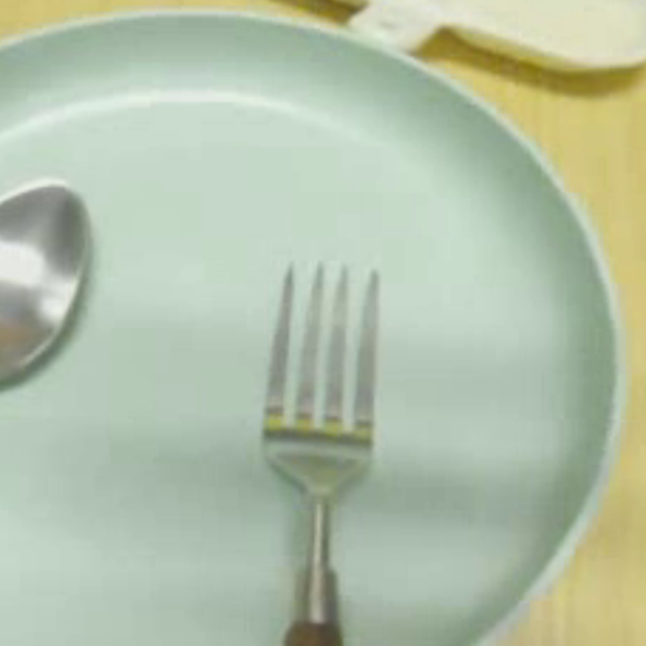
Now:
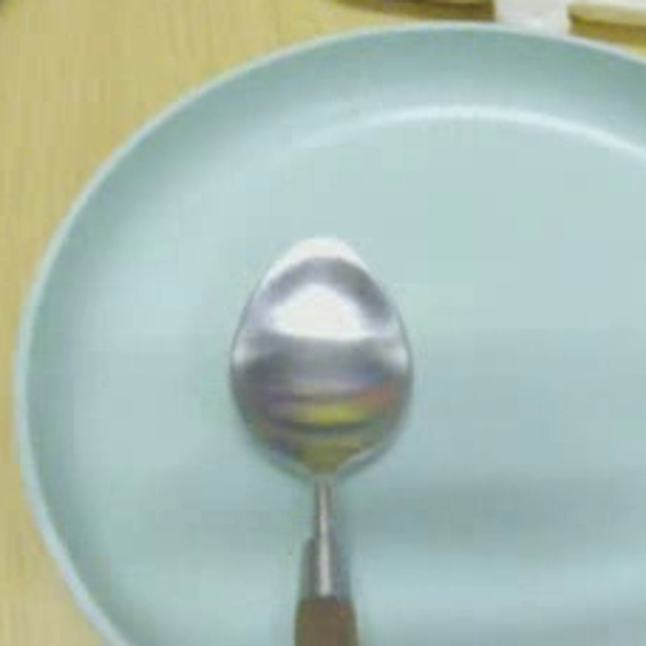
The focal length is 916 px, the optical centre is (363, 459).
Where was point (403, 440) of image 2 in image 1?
[40, 382]
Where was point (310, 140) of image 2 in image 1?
[116, 102]
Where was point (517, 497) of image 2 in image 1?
[109, 459]
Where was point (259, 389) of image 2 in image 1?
out of view
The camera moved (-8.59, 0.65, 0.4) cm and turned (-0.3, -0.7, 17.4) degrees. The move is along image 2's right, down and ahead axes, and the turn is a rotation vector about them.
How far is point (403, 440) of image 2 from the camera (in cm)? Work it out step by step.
Same point in image 1: (40, 382)
Lens distortion: too large to triangulate
Estimated depth ≈ 20.3 cm
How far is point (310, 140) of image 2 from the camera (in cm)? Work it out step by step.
Same point in image 1: (116, 102)
Lens distortion: too large to triangulate
Estimated depth ≈ 23.4 cm
